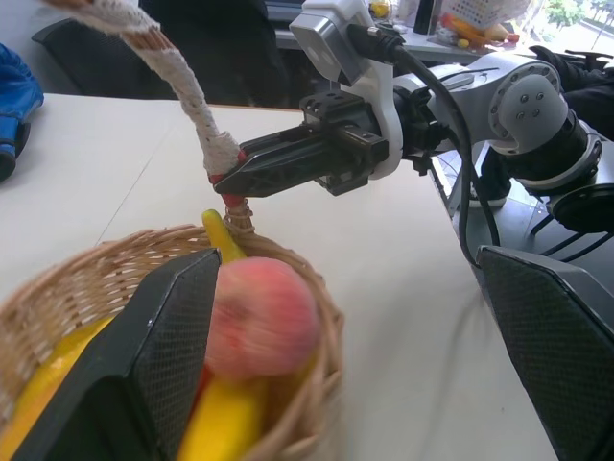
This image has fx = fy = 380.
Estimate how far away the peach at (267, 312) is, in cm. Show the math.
Real size ~ 5.9 cm
Edge pixels: (257, 376), (276, 259)
Size in the image = sqrt((276 - 257)**2 + (376 - 259)**2) = 119 px
Distance from the camera = focal length * real size / size in the image = 380 * 5.9 / 119 = 18.8 cm
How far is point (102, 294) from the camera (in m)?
0.268
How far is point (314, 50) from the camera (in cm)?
21.3
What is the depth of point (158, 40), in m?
0.148
